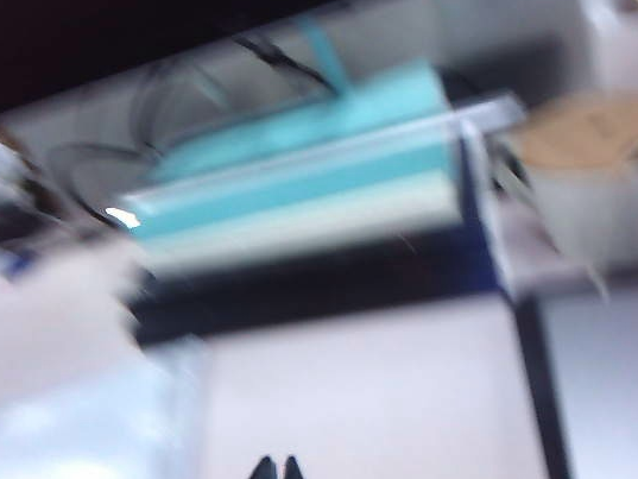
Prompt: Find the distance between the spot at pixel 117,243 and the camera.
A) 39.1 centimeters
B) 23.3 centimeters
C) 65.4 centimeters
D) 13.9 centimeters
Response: C)

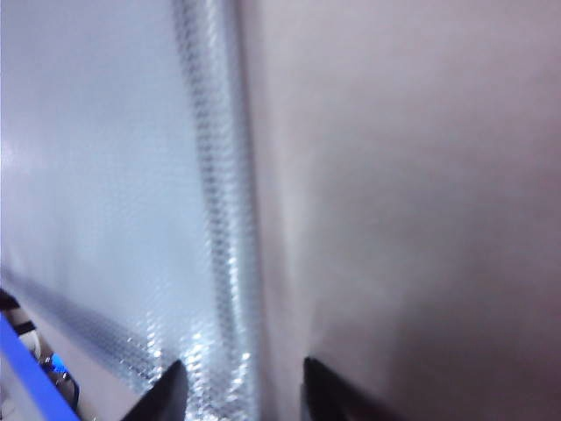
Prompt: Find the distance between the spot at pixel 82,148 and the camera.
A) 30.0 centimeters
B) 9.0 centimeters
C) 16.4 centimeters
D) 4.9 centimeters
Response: C)

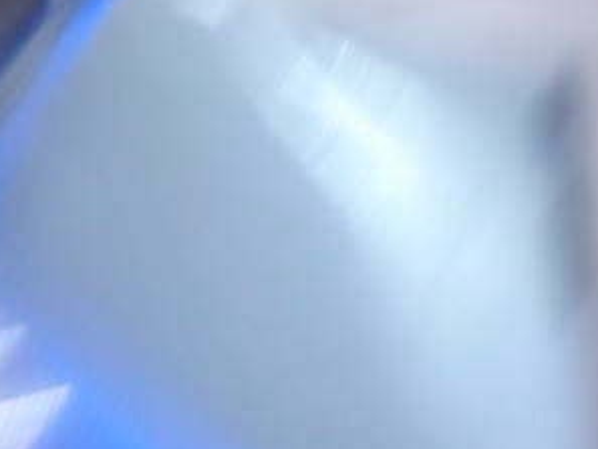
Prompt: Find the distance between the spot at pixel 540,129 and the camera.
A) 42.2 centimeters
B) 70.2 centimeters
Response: A)

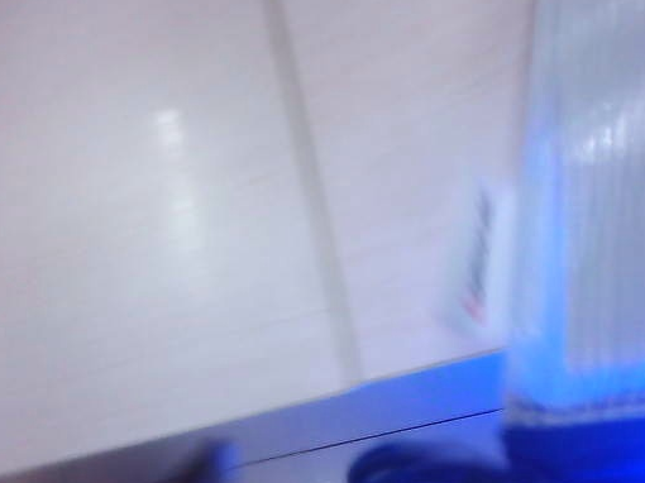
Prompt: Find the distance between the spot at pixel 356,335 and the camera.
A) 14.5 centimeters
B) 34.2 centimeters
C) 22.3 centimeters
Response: C)

